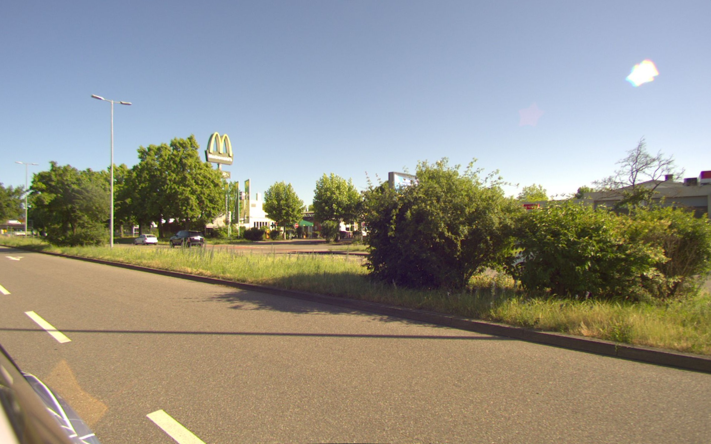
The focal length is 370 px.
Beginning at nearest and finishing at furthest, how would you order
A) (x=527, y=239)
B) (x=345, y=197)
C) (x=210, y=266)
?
(x=527, y=239) → (x=210, y=266) → (x=345, y=197)

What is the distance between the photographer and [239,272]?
10.1 meters

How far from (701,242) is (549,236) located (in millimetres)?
2158

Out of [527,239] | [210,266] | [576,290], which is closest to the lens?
[576,290]

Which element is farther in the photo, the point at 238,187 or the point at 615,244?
the point at 238,187

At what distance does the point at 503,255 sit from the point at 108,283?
10.3 meters

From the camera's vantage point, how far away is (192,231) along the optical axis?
218 ft

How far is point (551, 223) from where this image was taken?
19.3 ft

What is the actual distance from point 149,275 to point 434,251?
372 inches

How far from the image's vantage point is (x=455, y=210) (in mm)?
6643

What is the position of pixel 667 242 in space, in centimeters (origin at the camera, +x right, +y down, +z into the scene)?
(462, 31, 537)

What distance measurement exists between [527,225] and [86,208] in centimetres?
3504

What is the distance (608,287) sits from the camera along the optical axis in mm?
5592

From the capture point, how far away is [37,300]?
26.2 feet

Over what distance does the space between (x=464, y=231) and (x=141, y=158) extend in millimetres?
69738

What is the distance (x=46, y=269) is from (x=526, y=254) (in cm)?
1732

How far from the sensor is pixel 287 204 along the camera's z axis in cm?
5197

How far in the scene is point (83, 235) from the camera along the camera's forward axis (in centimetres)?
2787

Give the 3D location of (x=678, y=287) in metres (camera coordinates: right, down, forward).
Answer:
(4.76, 0.94, 5.36)

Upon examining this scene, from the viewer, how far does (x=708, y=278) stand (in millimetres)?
5667

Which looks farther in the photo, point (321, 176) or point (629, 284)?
point (321, 176)

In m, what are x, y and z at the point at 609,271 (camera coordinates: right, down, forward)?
(3.87, 0.74, 5.51)
